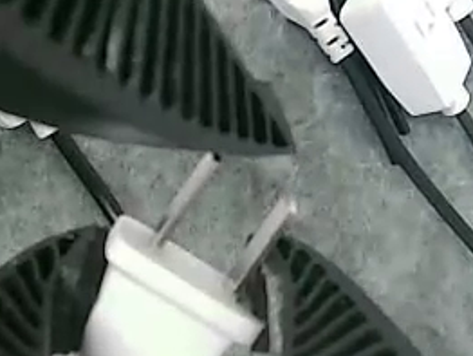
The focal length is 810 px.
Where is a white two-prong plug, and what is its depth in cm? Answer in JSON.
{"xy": [165, 317], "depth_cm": 10.9}
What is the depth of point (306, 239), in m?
0.270
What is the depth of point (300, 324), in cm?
10.5
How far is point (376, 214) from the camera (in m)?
0.280
